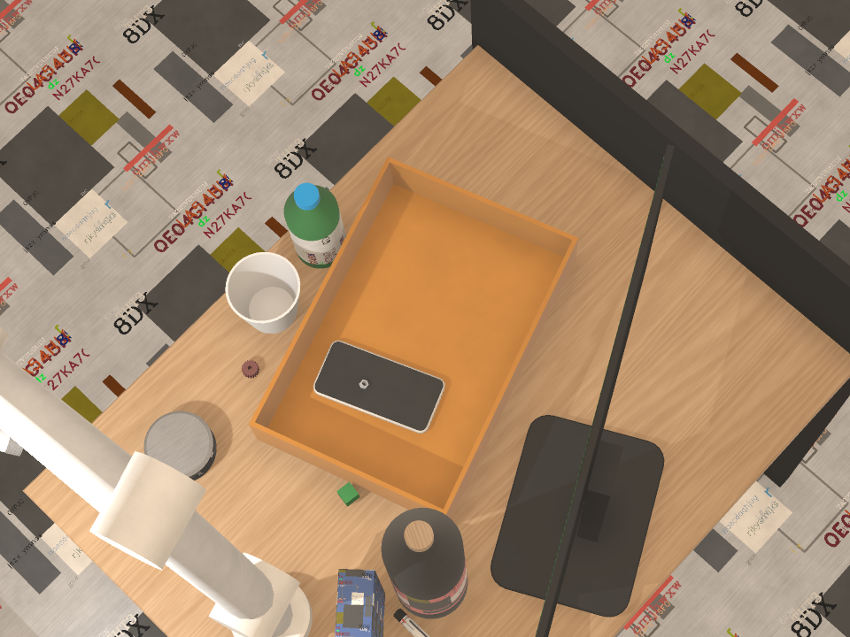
Q1. Range to the phone at (385, 388) in meters? Reply in plain English.
A1. From the lens, the phone at (385, 388) is about 2.10 m away.

Q2. Range to the surface at (749, 104) in meters? Reply in plain English.
A2. From the lens, the surface at (749, 104) is about 2.97 m away.

Q3. Range to the bottle at (314, 225) in meters? Reply in plain English.
A3. From the lens, the bottle at (314, 225) is about 2.04 m away.

Q4. Range to the gear at (247, 368) in meters? Reply in plain English.
A4. From the lens, the gear at (247, 368) is about 2.12 m away.

Q5. Range to the cube at (348, 494) in meters? Reply in plain English.
A5. From the lens, the cube at (348, 494) is about 2.05 m away.

